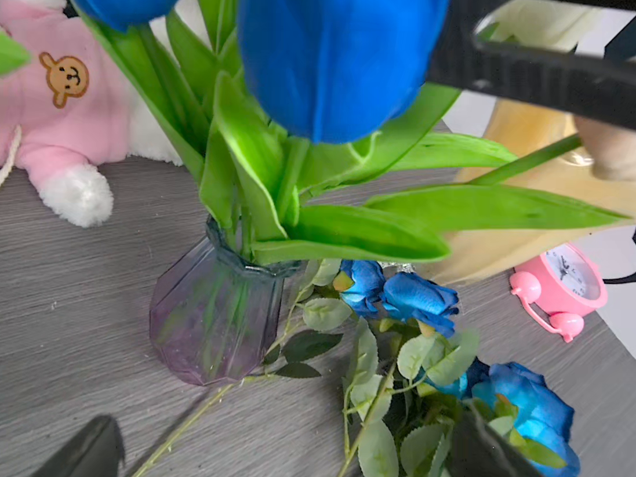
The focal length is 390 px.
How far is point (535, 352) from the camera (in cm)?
44.8
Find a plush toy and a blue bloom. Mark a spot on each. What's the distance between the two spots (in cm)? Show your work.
Plush toy: at (61, 118), depth ≈ 30.7 cm
Blue bloom: at (416, 299), depth ≈ 32.2 cm
Gap in the image plane ≈ 31.7 cm
Depth gap = 32.2 − 30.7 = 1.5 cm
Distance = √(gap in the image plane² + depth gap²) = √(31.7² + 1.5²) = 31.7 cm
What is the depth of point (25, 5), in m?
0.31
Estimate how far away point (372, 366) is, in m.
0.30
